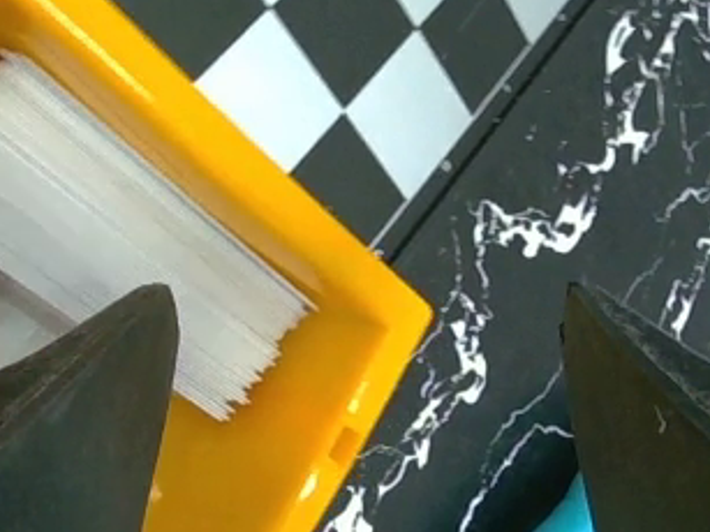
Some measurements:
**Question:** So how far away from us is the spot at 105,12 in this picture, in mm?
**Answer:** 145

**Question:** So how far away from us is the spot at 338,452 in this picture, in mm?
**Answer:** 186

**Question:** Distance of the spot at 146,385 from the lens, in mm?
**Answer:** 134

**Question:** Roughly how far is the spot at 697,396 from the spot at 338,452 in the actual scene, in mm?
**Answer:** 101

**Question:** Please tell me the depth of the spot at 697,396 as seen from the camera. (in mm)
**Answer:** 96

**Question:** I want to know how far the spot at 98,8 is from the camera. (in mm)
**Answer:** 144

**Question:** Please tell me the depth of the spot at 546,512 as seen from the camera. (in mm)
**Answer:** 356

